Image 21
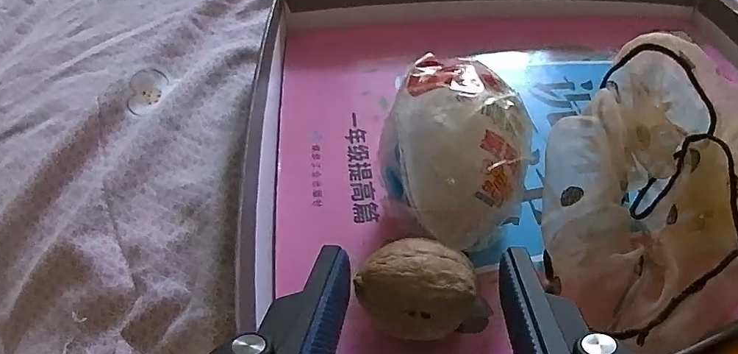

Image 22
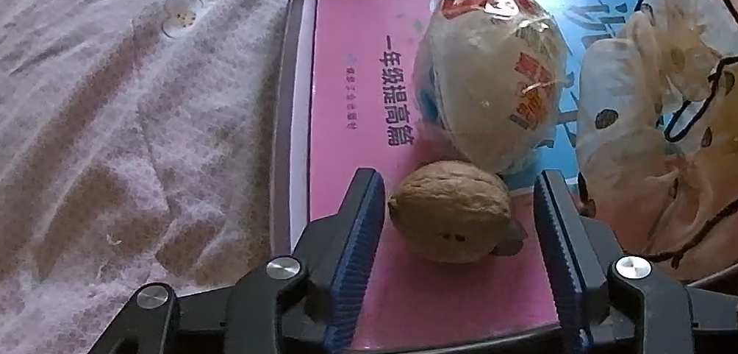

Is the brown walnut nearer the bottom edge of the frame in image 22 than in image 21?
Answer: No.
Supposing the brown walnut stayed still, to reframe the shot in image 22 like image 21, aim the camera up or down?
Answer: Up.
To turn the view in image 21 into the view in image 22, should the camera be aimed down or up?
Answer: Down.
